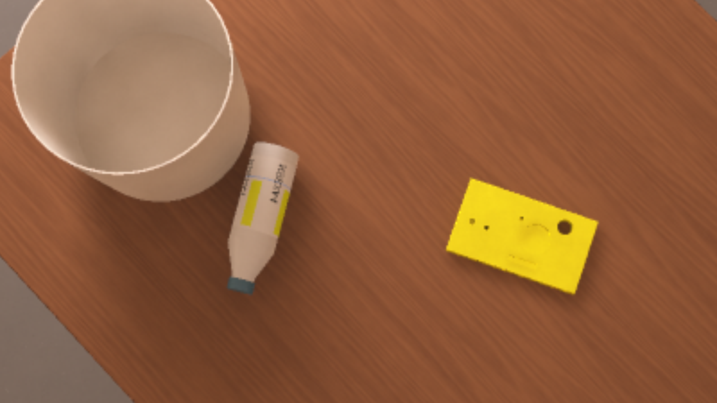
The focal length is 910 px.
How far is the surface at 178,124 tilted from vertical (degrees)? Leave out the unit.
90
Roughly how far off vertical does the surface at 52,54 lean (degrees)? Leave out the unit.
3
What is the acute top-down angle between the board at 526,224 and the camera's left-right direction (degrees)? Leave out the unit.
20
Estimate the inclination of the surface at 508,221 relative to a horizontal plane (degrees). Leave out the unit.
0
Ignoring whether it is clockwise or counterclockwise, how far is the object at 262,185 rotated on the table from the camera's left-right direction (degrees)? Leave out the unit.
76
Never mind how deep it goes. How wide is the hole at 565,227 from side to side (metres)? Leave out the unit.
0.018
